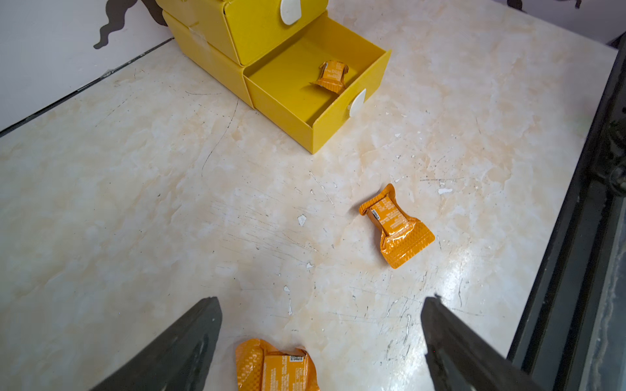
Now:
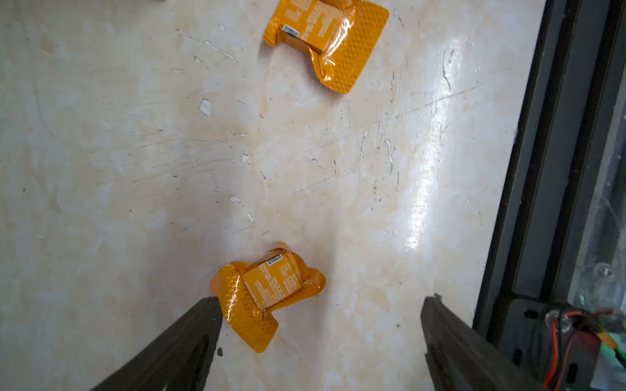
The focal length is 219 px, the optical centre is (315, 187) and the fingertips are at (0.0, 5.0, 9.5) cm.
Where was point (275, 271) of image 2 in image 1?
[291, 370]
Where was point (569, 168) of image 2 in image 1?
out of view
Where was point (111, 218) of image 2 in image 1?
[197, 248]
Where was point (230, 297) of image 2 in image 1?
[247, 368]
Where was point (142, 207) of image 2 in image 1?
[222, 254]
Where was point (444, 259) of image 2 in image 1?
out of view
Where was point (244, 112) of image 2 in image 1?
[323, 237]
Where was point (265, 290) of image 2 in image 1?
[275, 381]
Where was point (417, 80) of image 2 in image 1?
[441, 286]
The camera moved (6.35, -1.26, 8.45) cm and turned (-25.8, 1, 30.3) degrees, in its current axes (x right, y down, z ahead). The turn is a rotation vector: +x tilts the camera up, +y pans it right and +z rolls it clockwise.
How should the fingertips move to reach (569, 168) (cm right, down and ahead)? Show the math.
Match in image 1: out of view, so can't triangulate
Estimated depth ≈ 16.2 cm
Right of the camera = (x − centre x) × depth ÷ focal length = (569 − 315) × 16.2 ÷ 219 = 18.8 cm
Down from the camera = (y − centre y) × depth ÷ focal length = (168 − 187) × 16.2 ÷ 219 = -1.4 cm
From the fingertips = (right, down, depth) − fingertips = (18.8, -1.4, 16.2) − (0.0, 5.0, 9.5) = (18.8, -6.4, 6.7) cm
Would closing now pinch that exact spot? no
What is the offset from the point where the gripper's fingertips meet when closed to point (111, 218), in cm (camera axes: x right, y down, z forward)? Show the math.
Match in image 1: (197, 248)
Lens distortion: small
With the camera's turn undone = (197, 248) rotated by (25.8, -1, -30.3) degrees = (221, 201)
Shift in x = 221 − 111 = 110 px
Pixels from centre = 221 − 315 = -94 px
Depth = (focal length × move right − pixels from centre × move ahead) ÷ shift = (219 × 6.35 − (-94) × 8.45) ÷ 110 = (1390.65 − (-794.3)) ÷ 110 = 2184.95 ÷ 110 = 19.9 cm
Right of the camera ≈ -18.5 cm
Down from the camera ≈ 2.6 cm
From the fingertips = (right, down, depth) − fingertips = (-18.5, 2.6, 19.9) − (0.0, 5.0, 9.5) = (-18.5, -2.4, 10.4) cm
Would closing now pinch that exact spot? no
